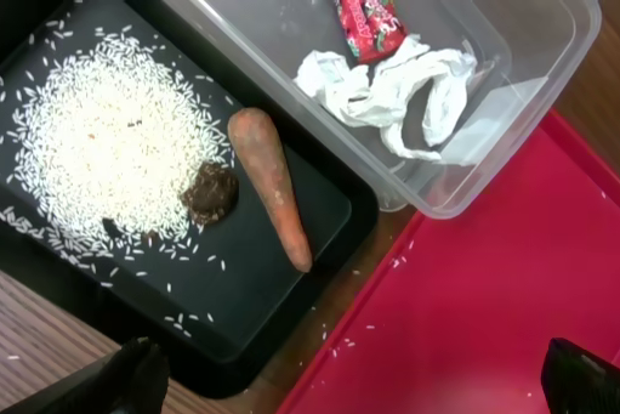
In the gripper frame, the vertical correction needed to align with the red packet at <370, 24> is seventy-four millimetres up.
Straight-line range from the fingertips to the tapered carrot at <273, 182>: two hundred three millimetres.
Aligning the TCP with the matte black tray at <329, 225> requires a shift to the left.
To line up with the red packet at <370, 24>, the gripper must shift right.
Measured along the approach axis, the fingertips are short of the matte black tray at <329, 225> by two hundred sixteen millimetres.
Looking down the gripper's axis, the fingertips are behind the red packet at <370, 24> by two hundred seventy-two millimetres.
